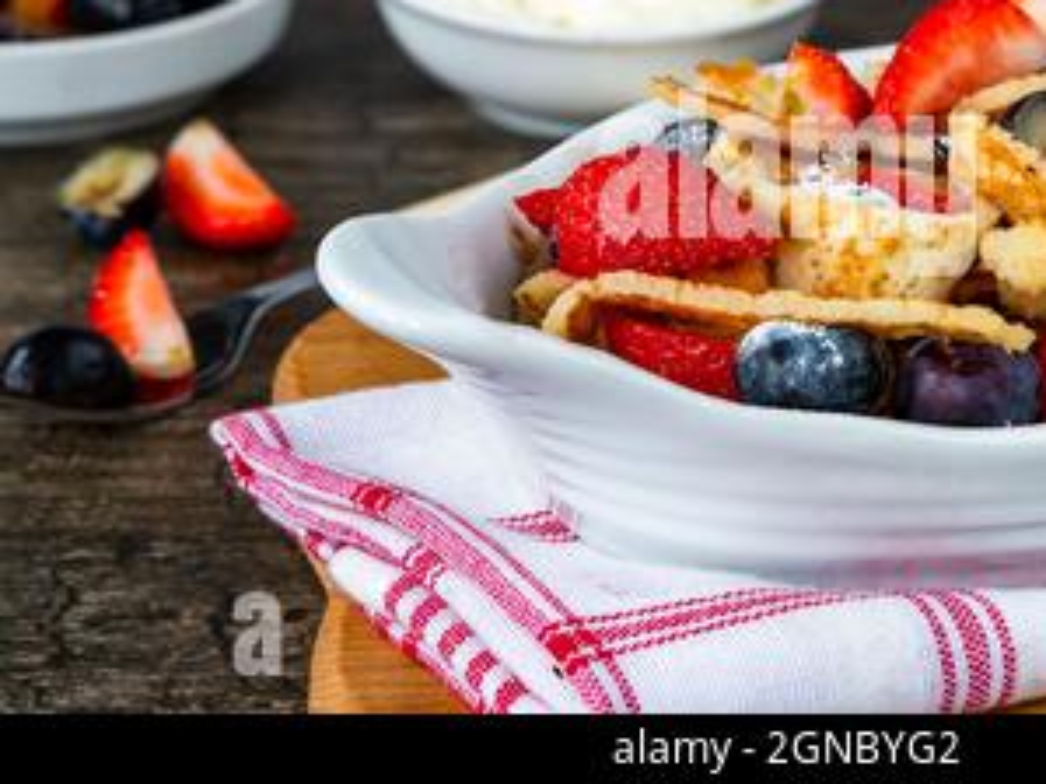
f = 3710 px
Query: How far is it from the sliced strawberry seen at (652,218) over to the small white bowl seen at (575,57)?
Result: 225 mm
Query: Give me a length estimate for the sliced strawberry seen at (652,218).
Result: 35 mm
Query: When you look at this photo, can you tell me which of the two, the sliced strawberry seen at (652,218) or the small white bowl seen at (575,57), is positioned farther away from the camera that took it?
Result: the small white bowl
